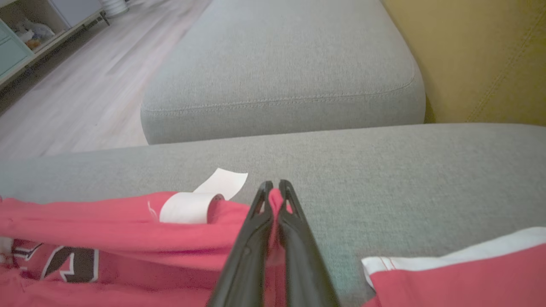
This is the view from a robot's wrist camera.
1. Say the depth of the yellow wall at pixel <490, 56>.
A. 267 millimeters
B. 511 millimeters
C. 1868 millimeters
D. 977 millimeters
A. 267 millimeters
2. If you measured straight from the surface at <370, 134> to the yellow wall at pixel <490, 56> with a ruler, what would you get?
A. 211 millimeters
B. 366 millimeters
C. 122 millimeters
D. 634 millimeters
A. 211 millimeters
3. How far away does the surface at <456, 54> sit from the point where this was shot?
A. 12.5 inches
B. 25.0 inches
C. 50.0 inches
A. 12.5 inches
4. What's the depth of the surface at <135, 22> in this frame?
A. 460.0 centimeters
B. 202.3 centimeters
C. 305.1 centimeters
B. 202.3 centimeters
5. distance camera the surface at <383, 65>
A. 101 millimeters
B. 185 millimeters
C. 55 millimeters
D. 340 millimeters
D. 340 millimeters
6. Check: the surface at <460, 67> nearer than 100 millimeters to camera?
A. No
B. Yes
A. No
